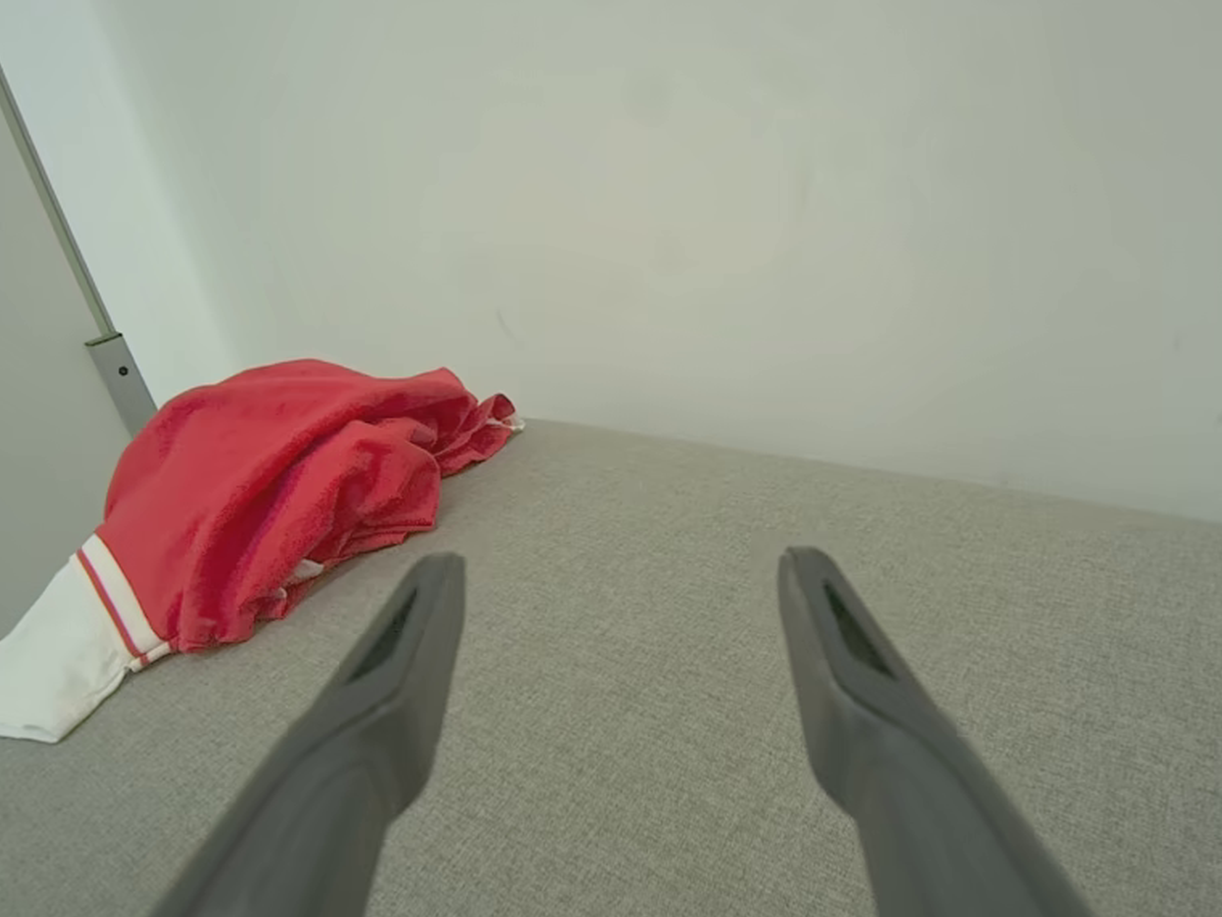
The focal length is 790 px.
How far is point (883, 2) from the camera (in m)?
0.456
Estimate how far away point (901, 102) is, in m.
0.475
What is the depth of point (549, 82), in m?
0.610
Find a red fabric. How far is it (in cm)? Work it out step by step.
Location: (280, 470)
Edge pixels: (123, 570), (451, 373)
Size in pixels = √((451 − 123)² + (570 − 373)²) = 383 px
True size ≈ 21.0 cm
Depth = focal length × true size ÷ size in pixels = 790 × 21.0 ÷ 383 = 43.3 cm
